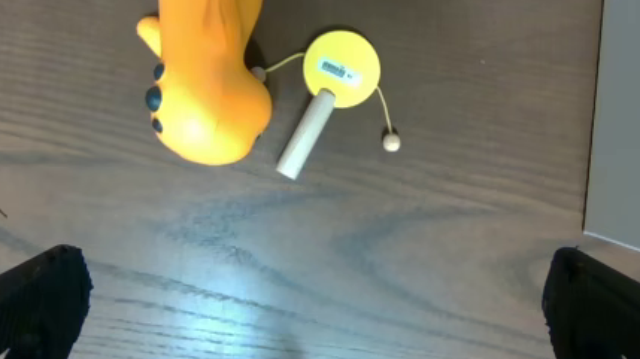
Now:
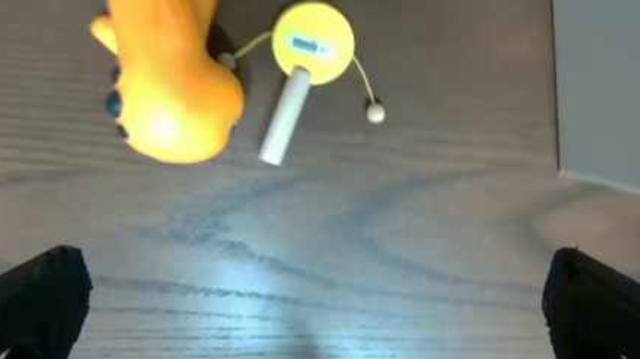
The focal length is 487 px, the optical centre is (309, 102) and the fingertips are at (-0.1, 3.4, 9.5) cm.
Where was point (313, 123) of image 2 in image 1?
[331, 143]
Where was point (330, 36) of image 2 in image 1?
[358, 65]
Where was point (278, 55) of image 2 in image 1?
[307, 76]
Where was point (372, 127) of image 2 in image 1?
[386, 155]
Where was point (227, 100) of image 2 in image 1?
[256, 111]
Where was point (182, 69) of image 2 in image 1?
[220, 76]
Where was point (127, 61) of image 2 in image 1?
[172, 61]
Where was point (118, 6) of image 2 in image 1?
[168, 10]
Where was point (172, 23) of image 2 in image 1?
[220, 32]
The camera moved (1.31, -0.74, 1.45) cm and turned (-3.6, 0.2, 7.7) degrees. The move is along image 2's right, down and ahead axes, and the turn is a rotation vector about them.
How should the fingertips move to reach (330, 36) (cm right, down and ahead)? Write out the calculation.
In image 1: (358, 65)
Lens distortion: small
With the camera's turn undone = (358, 65) rotated by (3.6, -0.2, -7.7) degrees = (349, 28)
Shift in x = 349 - 330 = 19 px
Pixels from centre = 349 - 309 = 40 px
Depth = (focal length × move right - pixels from centre × move ahead) / shift = (487 × 1.31 - 40 × 1.45) / 19 = (637.97 - 58) / 19 = 579.97 / 19 = 30.5 cm
Right of the camera = (x - centre x) × depth / focal length = (330 - 309) × 30.5 / 487 = 1.3 cm
Down from the camera = (y - centre y) × depth / focal length = (36 - 102) × 30.5 / 487 = -4.1 cm
Offset = (right, down, depth) - fingertips = (1.3, -4.1, 30.5) - (-0.1, 3.4, 9.5) = (1.4, -7.5, 21.0) cm
If I closed now, would that point be between the fingertips? no
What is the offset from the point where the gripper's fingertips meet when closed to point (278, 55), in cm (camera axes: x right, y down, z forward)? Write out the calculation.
In image 1: (307, 76)
Lens distortion: small
With the camera's turn undone = (307, 76) rotated by (3.6, -0.2, -7.7) degrees = (300, 46)
Shift in x = 300 - 278 = 22 px
Pixels from centre = 300 - 309 = -9 px
Depth = (focal length × move right - pixels from centre × move ahead) / shift = (487 × 1.31 - (-9) × 1.45) / 22 = (637.97 - (-13.05)) / 22 = 651.02 / 22 = 29.6 cm
Right of the camera = (x - centre x) × depth / focal length = (278 - 309) × 29.6 / 487 = -1.9 cm
Down from the camera = (y - centre y) × depth / focal length = (55 - 102) × 29.6 / 487 = -2.9 cm
Offset = (right, down, depth) - fingertips = (-1.9, -2.9, 29.6) - (-0.1, 3.4, 9.5) = (-1.8, -6.3, 20.1) cm
If I closed now, would that point be between the fingertips? no
